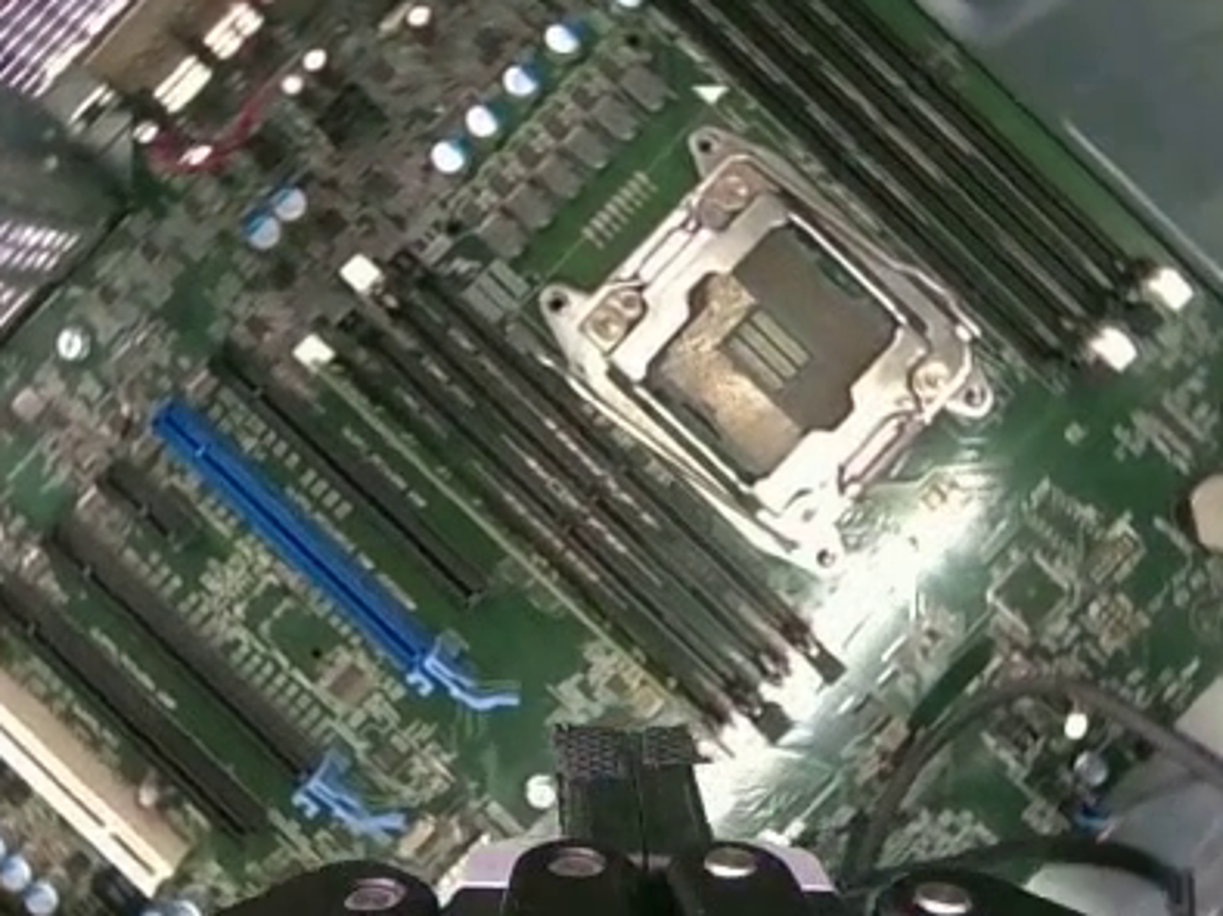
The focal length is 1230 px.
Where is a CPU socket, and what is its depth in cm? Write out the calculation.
Location: (765, 346)
Edge pixels: (646, 242), (897, 453)
Apparent size = sqrt((897 - 646)^2 + (453 - 242)^2) = 328 px
Physical size: about 8.4 cm
Distance from the camera = focal length * physical size / apparent size = 1230 * 8.4 / 328 = 31.5 cm
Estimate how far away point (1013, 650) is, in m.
0.314
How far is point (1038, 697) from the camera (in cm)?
30.0
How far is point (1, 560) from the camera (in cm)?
31.2
